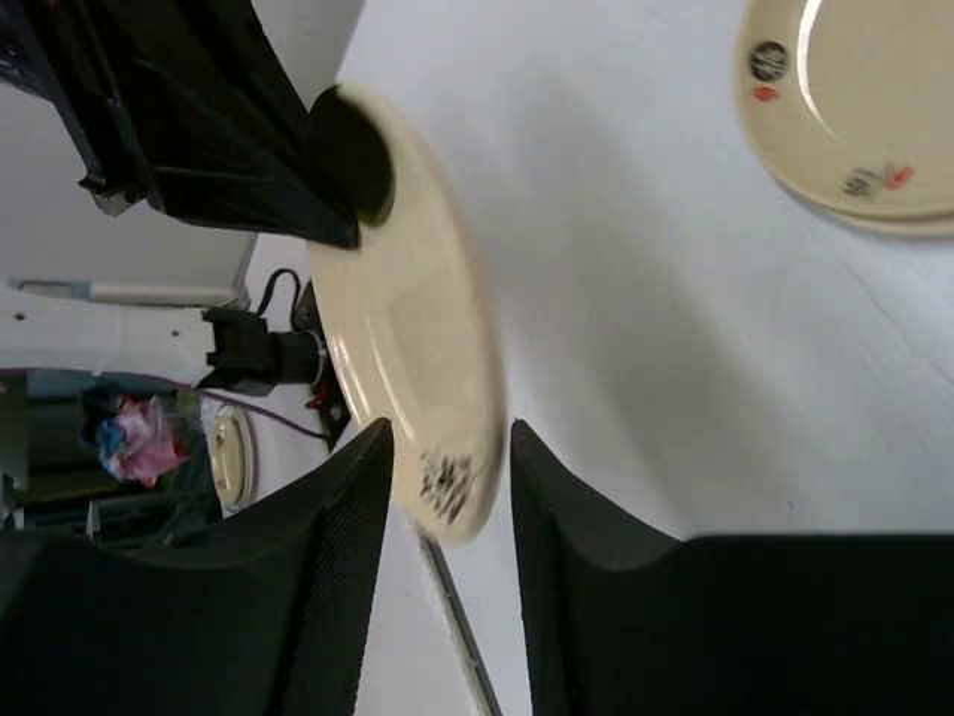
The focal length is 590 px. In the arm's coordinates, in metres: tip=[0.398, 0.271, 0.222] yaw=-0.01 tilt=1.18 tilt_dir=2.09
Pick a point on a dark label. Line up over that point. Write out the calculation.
Dark label: pixel (769, 55)
Going straight down, the gripper lands at: (802, 413)
Gap right in the picture: about -0.003 m
Gap up in the picture: about 0.168 m
Picture right, in the arm's axes = (cos(yaw), sin(yaw)) = (cos(-0.01), sin(-0.01)) = (1.000, -0.010)
Picture up, in the arm's axes = (-sin(yaw), cos(yaw)) = (0.010, 1.000)
Move = gap right * picture right + gap up * picture up = -0.003 * (1.000, -0.010) + 0.168 * (0.010, 1.000) = (-0.001, 0.168) m
New position = tip + move = (0.398, 0.271) + (-0.001, 0.168) = (0.397, 0.439) m
Length of the move = sqrt((-0.001)^2 + 0.168^2) = 0.168 m
Already lined up (within 0.02 m)? 0.168 >= 0.02, so no
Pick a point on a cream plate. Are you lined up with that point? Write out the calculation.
Cream plate: pixel (845, 90)
Going straight down, the gripper lands at: (802, 413)
Gap right in the picture: about 0.024 m
Gap up in the picture: about 0.146 m
Picture right, in the arm's axes = (cos(yaw), sin(yaw)) = (cos(-0.01), sin(-0.01)) = (1.000, -0.010)
Picture up, in the arm's axes = (-sin(yaw), cos(yaw)) = (0.010, 1.000)
Move = gap right * picture right + gap up * picture up = 0.024 * (1.000, -0.010) + 0.146 * (0.010, 1.000) = (0.025, 0.146) m
New position = tip + move = (0.398, 0.271) + (0.025, 0.146) = (0.423, 0.417) m
Length of the move = sqrt(0.025^2 + 0.146^2) = 0.148 m
Lined up (within 0.02 m)? 0.148 >= 0.02, so no
